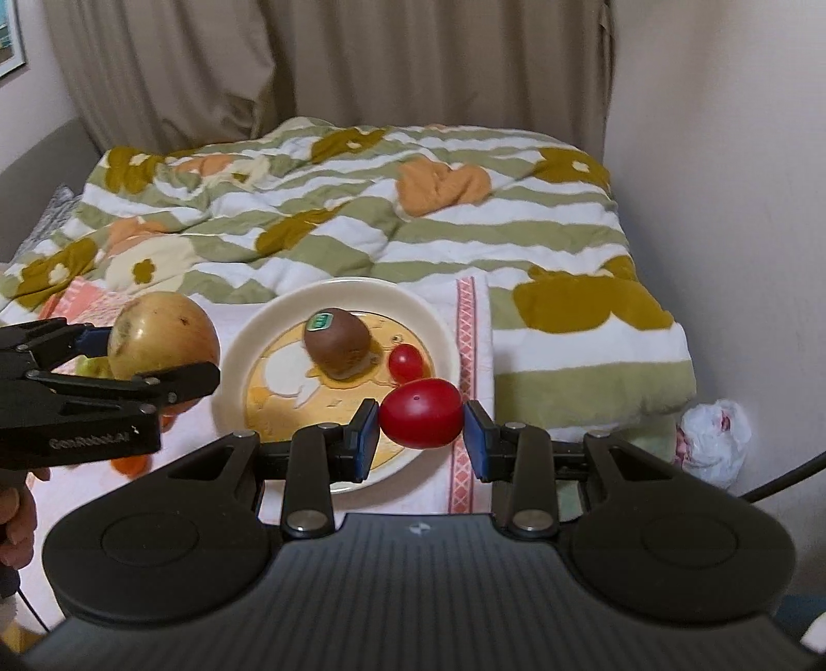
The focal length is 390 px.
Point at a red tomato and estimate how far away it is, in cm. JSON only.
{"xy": [419, 415], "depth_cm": 13.0}
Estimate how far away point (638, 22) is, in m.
0.65
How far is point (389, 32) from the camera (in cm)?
101.6
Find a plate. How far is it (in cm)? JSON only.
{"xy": [365, 297], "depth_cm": 35.1}
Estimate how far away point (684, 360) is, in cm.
39.9
